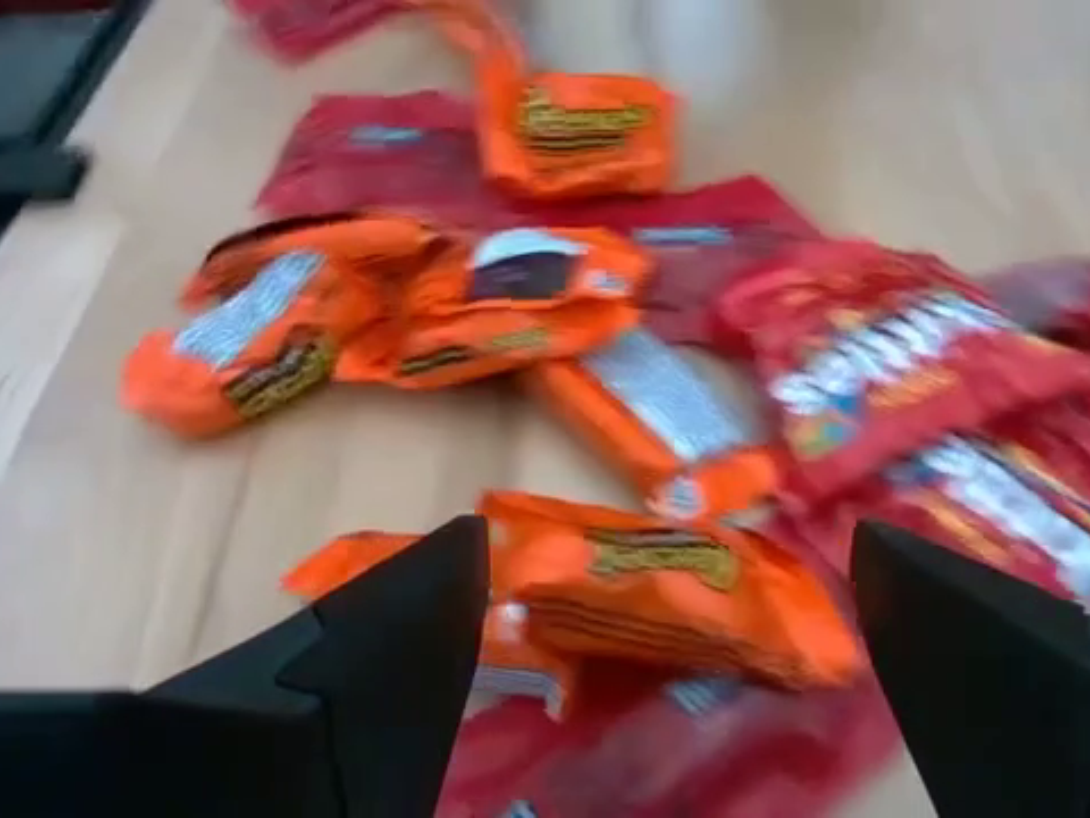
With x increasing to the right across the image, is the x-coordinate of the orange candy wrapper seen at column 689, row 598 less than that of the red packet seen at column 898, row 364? Yes.
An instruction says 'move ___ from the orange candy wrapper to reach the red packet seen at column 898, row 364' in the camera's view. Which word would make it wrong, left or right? Left.
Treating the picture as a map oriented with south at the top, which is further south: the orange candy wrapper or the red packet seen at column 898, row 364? The red packet.
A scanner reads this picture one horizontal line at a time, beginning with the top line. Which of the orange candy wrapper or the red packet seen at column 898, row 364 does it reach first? The red packet.
